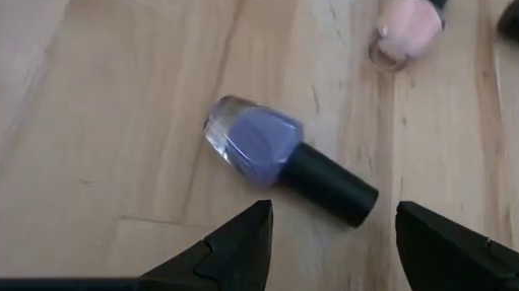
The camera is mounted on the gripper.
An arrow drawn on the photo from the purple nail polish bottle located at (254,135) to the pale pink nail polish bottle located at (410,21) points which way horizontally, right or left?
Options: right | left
right
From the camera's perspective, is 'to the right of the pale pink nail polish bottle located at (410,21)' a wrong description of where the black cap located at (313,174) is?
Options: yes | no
yes
